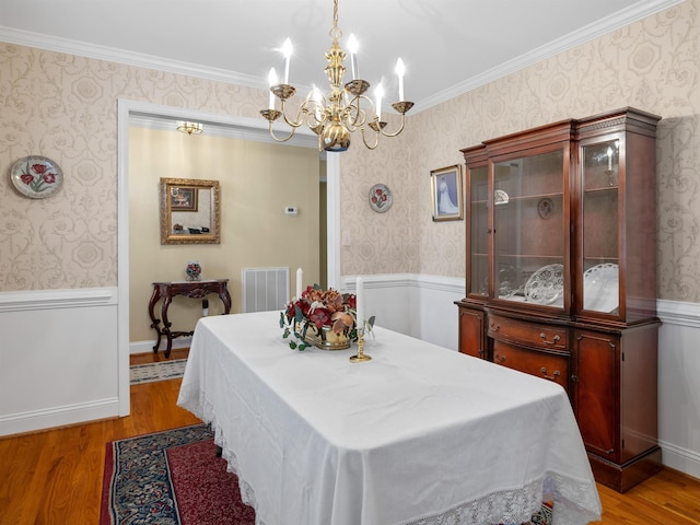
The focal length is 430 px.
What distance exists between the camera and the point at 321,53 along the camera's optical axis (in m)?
3.03

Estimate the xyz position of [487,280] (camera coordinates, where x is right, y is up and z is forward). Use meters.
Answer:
(0.98, -0.13, 3.06)

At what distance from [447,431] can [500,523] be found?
374mm

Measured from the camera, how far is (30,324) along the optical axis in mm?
2877

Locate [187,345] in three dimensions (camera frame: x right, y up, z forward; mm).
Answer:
(-1949, -991, 5160)

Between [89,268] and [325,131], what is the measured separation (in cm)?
214

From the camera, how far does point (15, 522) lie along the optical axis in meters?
1.91

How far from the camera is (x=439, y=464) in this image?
113 centimetres

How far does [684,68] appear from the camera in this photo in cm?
230

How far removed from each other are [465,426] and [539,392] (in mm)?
357

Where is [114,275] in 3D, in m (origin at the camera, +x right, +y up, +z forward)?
(-1.71, -0.09, 3.12)

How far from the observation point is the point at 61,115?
294cm

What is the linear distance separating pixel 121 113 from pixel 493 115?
2806 millimetres

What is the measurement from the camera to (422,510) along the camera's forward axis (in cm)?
110

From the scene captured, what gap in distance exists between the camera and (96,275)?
10.0 feet

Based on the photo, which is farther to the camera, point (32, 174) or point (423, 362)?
point (32, 174)

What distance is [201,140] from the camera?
16.8 ft

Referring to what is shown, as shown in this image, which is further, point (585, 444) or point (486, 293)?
point (486, 293)

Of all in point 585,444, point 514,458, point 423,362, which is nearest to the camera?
point 514,458

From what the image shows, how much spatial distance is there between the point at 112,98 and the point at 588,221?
10.7 feet

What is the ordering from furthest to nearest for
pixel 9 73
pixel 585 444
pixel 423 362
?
pixel 9 73 > pixel 585 444 > pixel 423 362

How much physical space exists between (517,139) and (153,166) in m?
3.99

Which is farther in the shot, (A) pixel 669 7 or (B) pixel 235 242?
(B) pixel 235 242
